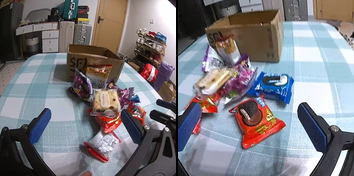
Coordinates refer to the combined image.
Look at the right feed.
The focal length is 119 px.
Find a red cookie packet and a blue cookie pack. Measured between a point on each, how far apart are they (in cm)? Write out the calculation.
Red cookie packet: pixel (255, 120), depth: about 17.6 cm
Blue cookie pack: pixel (273, 86), depth: about 21.9 cm
Offset in the image plane: about 6.1 cm
Depth offset = 21.9 - 17.6 = 4.3 cm
Total distance = sqrt(offset in the image plane^2 + depth offset^2) = sqrt(6.1^2 + 4.3^2) = 7.5 cm
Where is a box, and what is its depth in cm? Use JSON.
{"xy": [251, 37], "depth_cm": 29.1}
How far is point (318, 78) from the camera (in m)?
0.245
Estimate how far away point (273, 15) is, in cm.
38.6
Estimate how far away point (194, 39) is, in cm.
235.1
